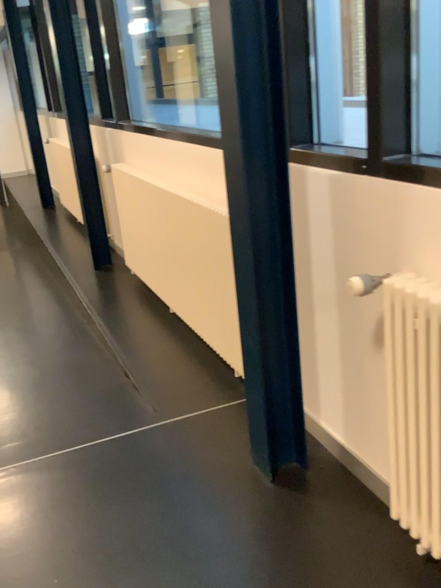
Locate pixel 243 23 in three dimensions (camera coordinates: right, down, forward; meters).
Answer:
(0.07, -0.79, 1.94)

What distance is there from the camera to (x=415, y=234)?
1.75 m

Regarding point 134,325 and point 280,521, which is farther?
point 134,325

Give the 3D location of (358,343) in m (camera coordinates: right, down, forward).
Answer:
(0.45, 0.16, 2.16)

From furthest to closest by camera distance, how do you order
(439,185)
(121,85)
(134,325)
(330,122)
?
(121,85) → (134,325) → (330,122) → (439,185)

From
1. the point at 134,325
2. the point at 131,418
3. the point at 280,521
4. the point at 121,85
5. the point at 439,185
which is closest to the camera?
the point at 439,185

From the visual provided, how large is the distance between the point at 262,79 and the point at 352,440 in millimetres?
1253

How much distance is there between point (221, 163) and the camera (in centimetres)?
227

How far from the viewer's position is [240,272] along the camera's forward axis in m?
2.14

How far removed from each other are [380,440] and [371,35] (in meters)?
1.21

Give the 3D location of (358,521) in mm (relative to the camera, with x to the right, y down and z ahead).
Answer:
(438, 721, 2097)

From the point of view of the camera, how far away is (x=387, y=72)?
1845 mm

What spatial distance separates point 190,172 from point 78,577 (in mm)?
1956

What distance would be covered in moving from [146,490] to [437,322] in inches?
50.6

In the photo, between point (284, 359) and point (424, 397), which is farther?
point (284, 359)

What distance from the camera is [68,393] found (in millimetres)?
3253

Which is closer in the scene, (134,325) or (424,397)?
(424,397)

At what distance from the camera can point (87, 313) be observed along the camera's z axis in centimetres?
444

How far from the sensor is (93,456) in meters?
2.62

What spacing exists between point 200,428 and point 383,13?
1.71 m

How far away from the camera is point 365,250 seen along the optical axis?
6.55ft

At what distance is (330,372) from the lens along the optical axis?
2.39 meters

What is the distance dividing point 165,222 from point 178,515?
181cm
